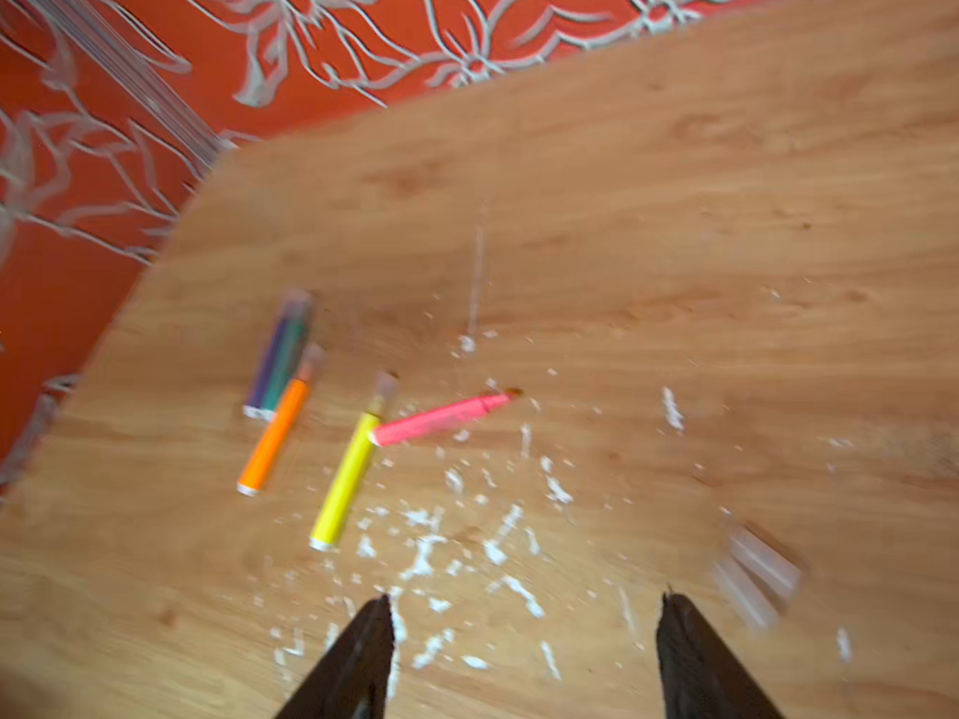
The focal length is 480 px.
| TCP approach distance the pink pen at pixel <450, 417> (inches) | 9.5 |
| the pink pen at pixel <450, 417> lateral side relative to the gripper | left |
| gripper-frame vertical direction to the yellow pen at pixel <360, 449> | down |
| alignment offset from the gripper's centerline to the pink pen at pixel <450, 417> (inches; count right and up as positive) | (-2.1, -4.7) |
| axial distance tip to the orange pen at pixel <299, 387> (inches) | 12.5 |
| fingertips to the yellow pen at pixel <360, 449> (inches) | 12.3 |
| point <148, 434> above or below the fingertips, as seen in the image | above |
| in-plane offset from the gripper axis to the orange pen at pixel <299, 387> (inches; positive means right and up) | (-8.1, -5.5) |
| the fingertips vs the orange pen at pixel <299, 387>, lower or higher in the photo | lower |
